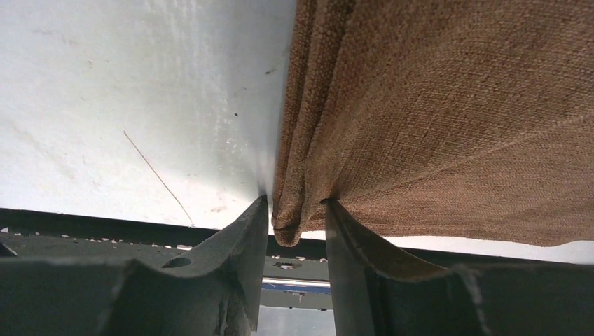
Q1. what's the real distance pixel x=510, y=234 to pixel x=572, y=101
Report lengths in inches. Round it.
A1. 4

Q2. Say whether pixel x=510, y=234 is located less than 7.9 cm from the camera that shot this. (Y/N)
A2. N

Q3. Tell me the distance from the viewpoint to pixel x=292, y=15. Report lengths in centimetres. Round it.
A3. 8

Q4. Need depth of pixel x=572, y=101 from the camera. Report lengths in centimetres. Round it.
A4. 9

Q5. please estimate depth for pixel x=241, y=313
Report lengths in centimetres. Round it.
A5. 8

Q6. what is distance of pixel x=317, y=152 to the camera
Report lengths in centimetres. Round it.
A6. 11

